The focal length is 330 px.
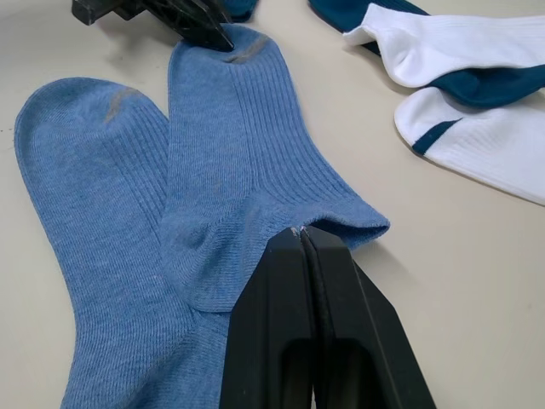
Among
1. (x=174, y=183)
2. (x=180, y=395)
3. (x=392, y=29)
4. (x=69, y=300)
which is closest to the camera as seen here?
(x=180, y=395)

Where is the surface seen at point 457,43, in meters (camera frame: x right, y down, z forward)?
(0.139, -0.117, 0.245)

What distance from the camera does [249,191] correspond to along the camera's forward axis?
0.165m

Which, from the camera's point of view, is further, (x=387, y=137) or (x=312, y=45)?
(x=312, y=45)

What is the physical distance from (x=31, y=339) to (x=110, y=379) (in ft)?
0.145

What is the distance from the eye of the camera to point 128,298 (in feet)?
0.437

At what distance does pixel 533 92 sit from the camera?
0.223 metres

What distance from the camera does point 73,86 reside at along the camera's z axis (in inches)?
8.11

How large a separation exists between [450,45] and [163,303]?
0.852ft

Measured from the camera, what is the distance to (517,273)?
0.510 ft

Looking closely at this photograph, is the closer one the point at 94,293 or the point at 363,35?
the point at 94,293

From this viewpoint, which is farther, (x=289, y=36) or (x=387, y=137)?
(x=289, y=36)

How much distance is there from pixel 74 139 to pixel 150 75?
7.4cm

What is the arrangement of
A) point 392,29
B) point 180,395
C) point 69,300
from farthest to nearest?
point 392,29, point 69,300, point 180,395

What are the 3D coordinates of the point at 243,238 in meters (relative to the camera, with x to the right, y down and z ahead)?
(-0.012, 0.016, 0.144)

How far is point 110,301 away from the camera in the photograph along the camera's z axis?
13.4 centimetres

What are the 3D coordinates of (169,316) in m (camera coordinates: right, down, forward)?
(-0.039, 0.044, 0.129)

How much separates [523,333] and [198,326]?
0.445 feet

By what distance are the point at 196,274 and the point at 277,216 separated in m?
0.041

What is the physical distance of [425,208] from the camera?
0.175 metres

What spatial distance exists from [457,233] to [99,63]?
25.4 centimetres

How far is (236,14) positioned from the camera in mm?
270

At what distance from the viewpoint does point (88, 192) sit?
167 millimetres
